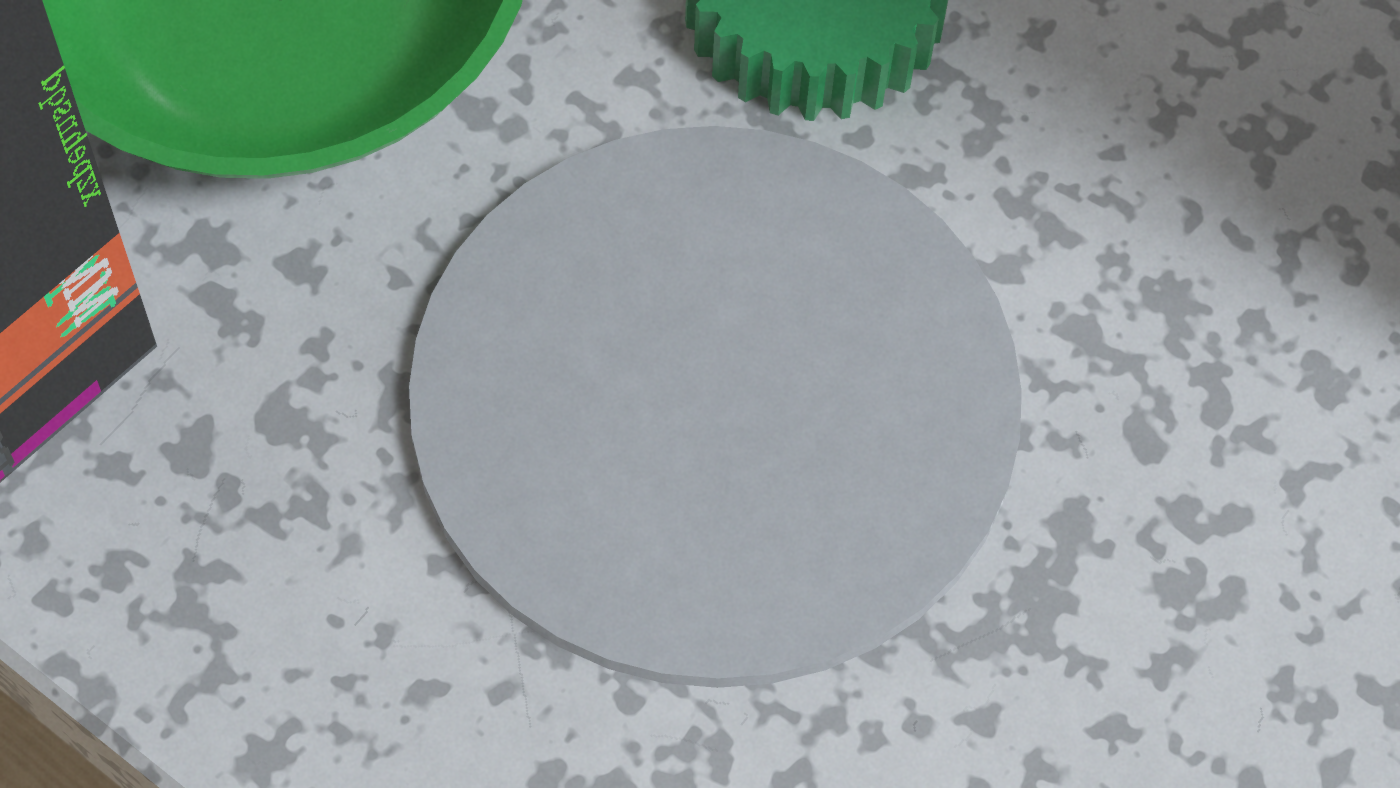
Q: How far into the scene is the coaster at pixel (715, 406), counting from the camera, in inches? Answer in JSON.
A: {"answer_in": 16.8}
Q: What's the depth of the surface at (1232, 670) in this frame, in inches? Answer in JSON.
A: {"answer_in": 16.3}
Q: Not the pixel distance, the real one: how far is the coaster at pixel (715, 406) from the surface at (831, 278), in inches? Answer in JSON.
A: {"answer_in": 1.1}
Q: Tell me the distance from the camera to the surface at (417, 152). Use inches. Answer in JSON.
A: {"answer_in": 17.7}
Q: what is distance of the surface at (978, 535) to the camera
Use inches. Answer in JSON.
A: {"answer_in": 16.5}
